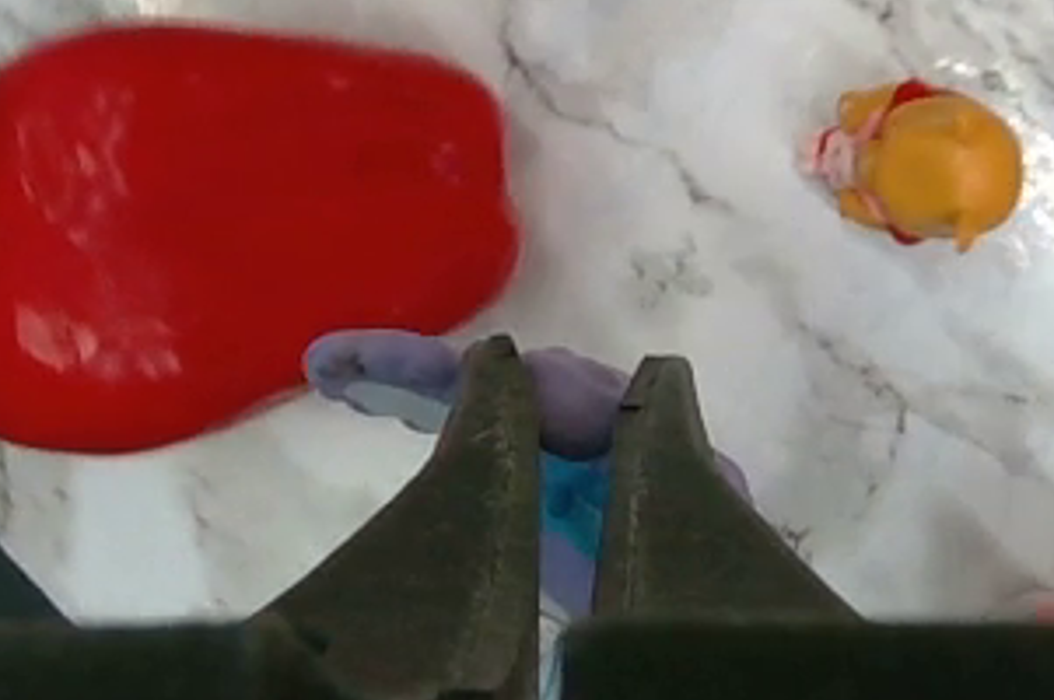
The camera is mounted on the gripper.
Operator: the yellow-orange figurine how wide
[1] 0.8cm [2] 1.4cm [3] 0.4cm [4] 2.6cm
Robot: 4
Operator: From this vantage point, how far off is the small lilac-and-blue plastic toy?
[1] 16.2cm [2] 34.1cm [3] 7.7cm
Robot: 1
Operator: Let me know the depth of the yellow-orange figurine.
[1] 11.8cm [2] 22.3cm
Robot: 2
